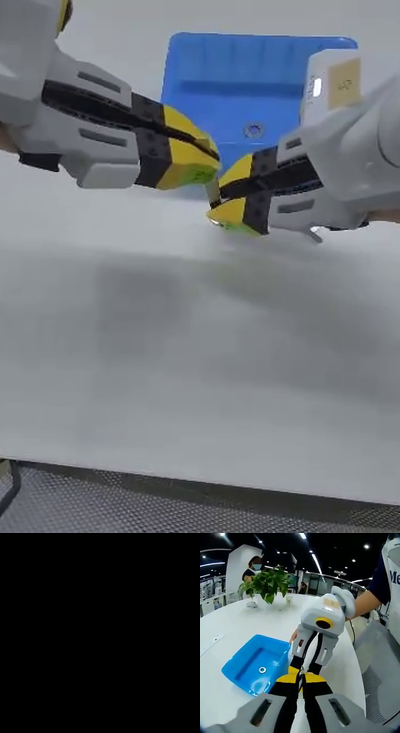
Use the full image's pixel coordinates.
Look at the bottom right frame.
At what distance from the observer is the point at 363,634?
340 millimetres

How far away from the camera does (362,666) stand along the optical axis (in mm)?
267

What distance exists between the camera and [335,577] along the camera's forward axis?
4921 mm

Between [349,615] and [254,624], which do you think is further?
[254,624]

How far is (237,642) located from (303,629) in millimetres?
277

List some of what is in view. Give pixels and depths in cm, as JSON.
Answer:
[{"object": "container", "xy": [254, 658], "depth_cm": 23.5}, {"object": "potted plant", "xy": [267, 583], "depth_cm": 46.1}]

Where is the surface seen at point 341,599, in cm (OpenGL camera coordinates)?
(6.9, 5.5, -12.6)

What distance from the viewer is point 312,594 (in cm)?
570.8

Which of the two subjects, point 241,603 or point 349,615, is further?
point 241,603

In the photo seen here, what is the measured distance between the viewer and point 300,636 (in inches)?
6.80

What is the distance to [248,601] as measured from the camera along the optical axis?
2.710ft

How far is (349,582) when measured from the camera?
474.8 cm

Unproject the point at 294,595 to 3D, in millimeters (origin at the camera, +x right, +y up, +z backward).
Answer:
(-93, 677, -1479)

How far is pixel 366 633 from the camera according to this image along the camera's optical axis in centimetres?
32.2

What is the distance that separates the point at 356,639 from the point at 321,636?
31.4cm

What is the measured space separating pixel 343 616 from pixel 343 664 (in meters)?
0.217

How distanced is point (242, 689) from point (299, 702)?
12.1 cm
